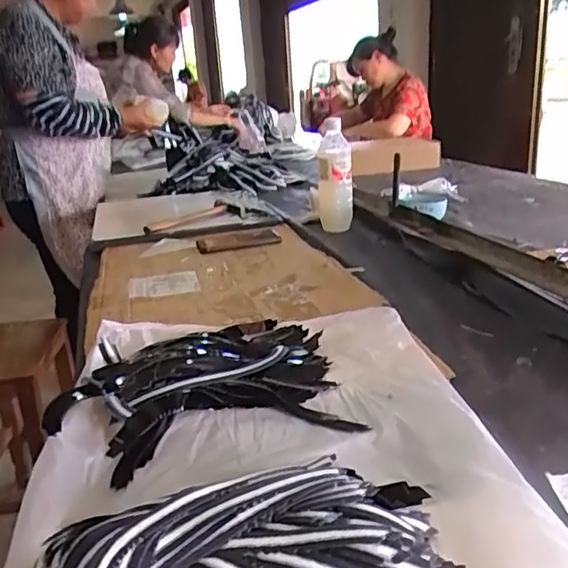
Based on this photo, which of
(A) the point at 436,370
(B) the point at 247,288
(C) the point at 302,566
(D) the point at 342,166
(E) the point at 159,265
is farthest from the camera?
(D) the point at 342,166

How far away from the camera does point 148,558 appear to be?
0.35m

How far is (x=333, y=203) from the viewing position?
1222 mm

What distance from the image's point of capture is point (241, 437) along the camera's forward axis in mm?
532

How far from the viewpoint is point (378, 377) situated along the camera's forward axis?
2.012ft

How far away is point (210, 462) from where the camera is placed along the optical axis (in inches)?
19.68

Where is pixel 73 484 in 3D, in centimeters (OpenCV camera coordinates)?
(-17.1, 16.3, 47.0)

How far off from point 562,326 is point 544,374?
0.10m

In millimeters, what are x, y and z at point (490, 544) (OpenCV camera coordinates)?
(138, 174, 384)

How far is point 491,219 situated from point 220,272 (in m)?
0.67

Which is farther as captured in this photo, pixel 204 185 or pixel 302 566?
pixel 204 185

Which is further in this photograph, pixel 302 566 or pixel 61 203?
pixel 61 203

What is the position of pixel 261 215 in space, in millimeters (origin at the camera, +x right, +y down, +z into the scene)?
(-52, -161, 1357)

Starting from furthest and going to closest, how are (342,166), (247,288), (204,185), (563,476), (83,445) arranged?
(204,185)
(342,166)
(247,288)
(83,445)
(563,476)

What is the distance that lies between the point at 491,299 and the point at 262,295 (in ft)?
1.09

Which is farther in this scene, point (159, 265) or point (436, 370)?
point (159, 265)

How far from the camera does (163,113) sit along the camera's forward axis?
5.840ft

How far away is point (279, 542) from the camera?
362mm

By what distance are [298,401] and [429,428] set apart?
13.2cm

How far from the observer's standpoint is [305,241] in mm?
1167

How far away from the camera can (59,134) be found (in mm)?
1703

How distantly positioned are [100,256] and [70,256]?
0.74 metres

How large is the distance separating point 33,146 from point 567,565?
6.108 ft
